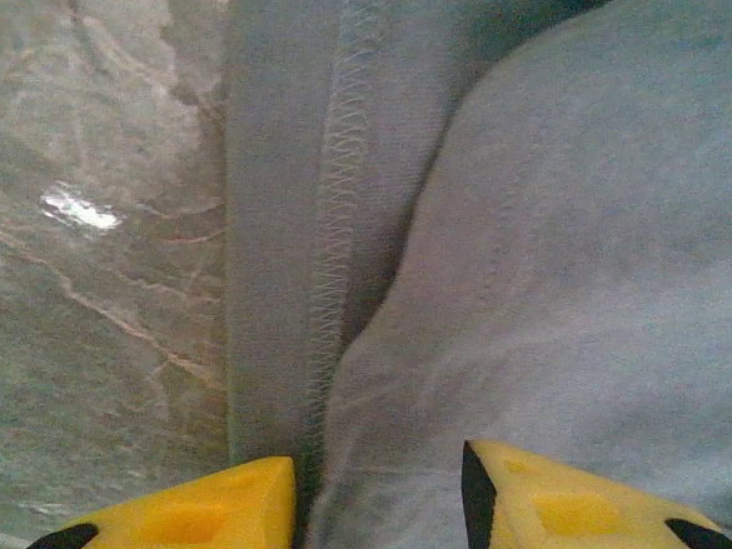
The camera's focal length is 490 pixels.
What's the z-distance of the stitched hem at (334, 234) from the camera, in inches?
It's about 3.3 inches away.
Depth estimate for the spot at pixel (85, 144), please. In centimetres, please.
About 7.4 centimetres from the camera.
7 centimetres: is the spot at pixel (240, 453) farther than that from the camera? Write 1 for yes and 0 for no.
1
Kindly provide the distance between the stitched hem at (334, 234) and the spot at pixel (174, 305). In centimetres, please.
Just about 3.0 centimetres.
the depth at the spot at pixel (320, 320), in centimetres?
Around 9.1 centimetres.
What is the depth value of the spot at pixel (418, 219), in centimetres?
8.7 centimetres from the camera.
